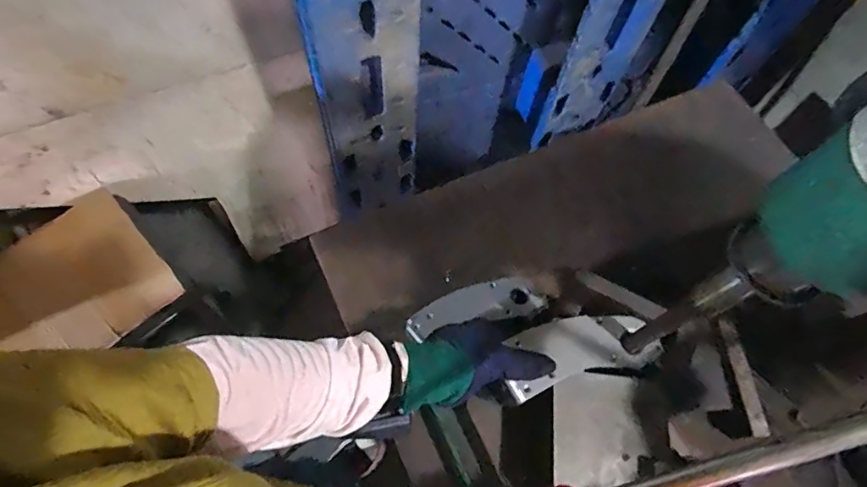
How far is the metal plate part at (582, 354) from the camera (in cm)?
52.0
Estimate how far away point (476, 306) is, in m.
0.645
